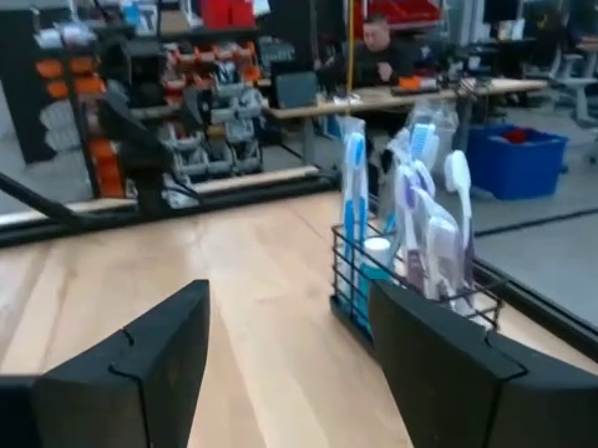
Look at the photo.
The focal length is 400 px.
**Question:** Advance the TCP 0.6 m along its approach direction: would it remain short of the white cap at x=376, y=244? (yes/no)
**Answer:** no

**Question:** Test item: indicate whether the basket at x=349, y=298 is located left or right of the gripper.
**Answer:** right

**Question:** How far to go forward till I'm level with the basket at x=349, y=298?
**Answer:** 26.4 cm

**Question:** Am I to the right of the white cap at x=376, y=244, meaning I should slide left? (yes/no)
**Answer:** no

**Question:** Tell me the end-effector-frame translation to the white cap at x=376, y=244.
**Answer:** 10.5 cm to the right, 9.0 cm down, 24.4 cm forward

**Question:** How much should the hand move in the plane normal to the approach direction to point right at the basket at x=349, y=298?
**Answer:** 9.1 cm to the right, 15.8 cm down

